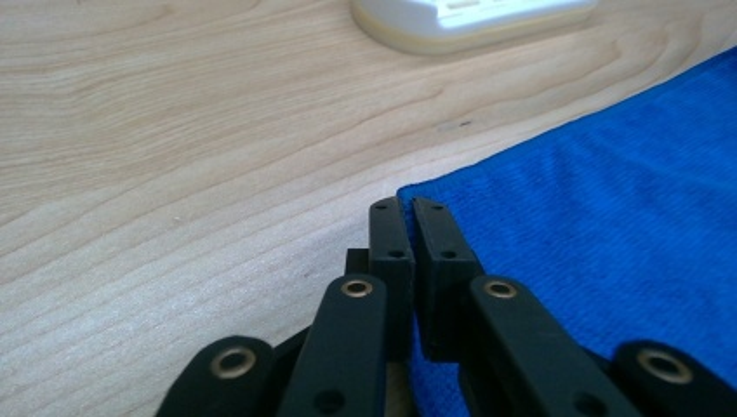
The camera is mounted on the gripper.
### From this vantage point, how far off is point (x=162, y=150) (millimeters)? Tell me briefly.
The distance between the lens and point (x=162, y=150) is 131 mm.

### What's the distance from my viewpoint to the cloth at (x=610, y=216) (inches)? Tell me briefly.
The distance between the lens and the cloth at (x=610, y=216) is 5.4 in.

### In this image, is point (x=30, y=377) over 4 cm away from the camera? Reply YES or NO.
YES

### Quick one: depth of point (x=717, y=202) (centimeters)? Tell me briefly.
The distance from the camera to point (x=717, y=202) is 15.9 cm.

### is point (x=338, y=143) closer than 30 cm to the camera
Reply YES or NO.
YES

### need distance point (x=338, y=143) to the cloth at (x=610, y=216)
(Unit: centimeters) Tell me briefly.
The cloth at (x=610, y=216) lies at a distance from point (x=338, y=143) of about 10.5 cm.

